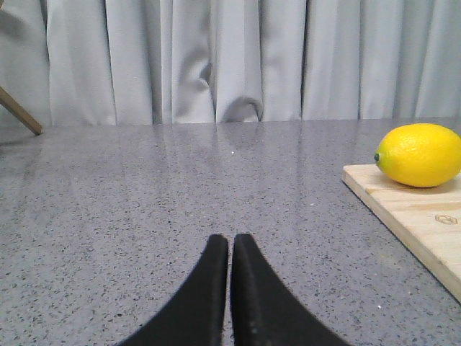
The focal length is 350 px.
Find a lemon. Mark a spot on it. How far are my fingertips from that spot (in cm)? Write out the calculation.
Where the fingertips would meet: at (229, 259), depth ≈ 11.6 cm
Lemon: at (418, 155), depth ≈ 33.2 cm
Ahead = object depth − fingertip depth = 33.2 − 11.6 = 21.6 cm
Right of the fingertips ≈ 17.5 cm
Down from the fingertips ≈ -3.6 cm
Total distance = √(ahead² + right² + down²) = √(21.6² + 17.5² + (-3.6)²) = 28.0 cm
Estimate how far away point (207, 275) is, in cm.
8.6
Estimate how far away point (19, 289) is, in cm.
25.3
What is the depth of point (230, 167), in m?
0.48
